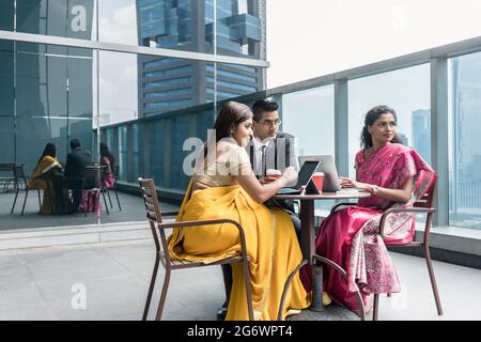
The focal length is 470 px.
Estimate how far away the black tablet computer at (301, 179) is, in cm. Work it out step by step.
Opposite edges: (318, 160), (288, 194)
Real span ≈ 22.2 cm
Span in pixels = √((318 − 288)² + (194 − 160)²) = 45 px
Depth = focal length × real span ÷ span in pixels = 470 × 22.2 ÷ 45 = 231.9 cm
